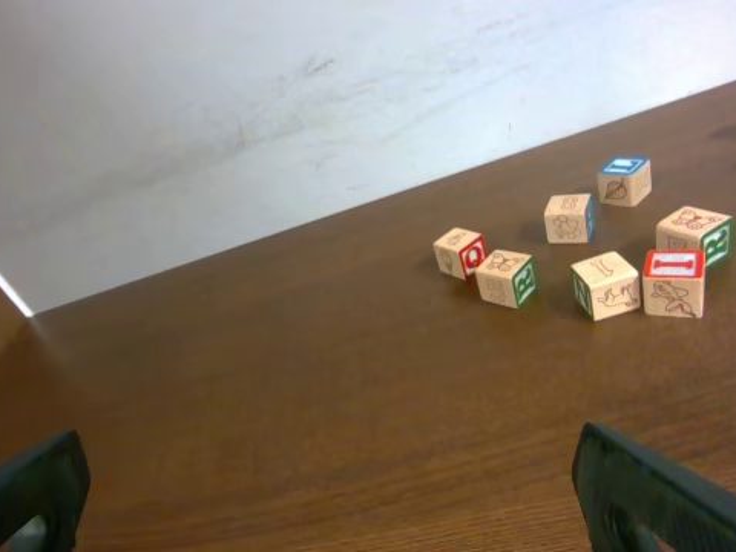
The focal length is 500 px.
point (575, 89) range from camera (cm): 56.8
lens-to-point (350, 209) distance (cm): 63.0
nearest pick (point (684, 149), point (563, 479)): point (563, 479)
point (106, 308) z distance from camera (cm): 62.7
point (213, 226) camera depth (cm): 63.3
